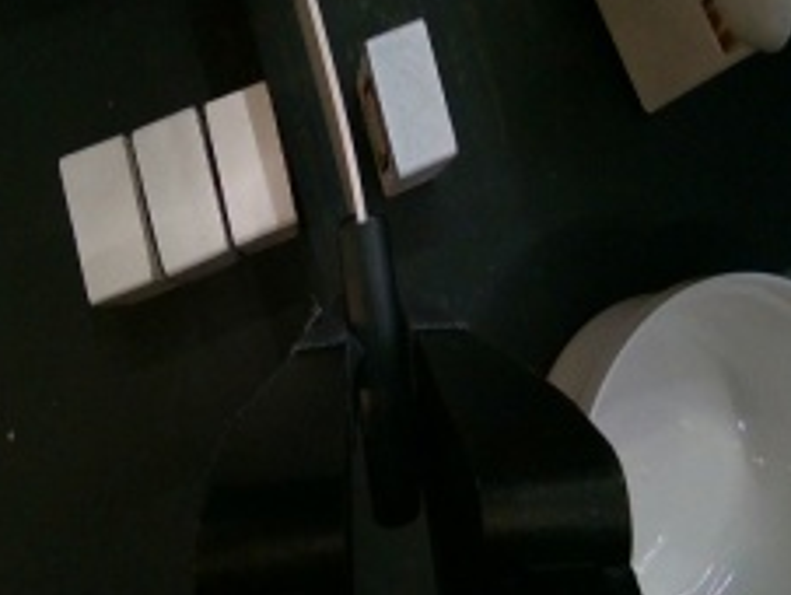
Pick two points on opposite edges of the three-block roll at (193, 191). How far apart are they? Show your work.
Actual span ≈ 7.2 cm
Edges: (74, 235), (282, 160)
Span in the image = √((282 − 74)² + (235 − 160)²) = 221 px
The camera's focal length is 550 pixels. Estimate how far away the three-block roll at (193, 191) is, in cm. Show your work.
Depth = focal length × actual span / span in the image = 550 × 7.2 / 221 = 17.9 cm
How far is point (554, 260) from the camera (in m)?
0.239
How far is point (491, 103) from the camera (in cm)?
24.2
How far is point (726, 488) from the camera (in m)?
0.233
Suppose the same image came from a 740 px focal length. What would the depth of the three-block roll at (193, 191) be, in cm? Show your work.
Depth = focal length × actual span / span in the image = 740 × 7.2 / 221 = 24.1 cm
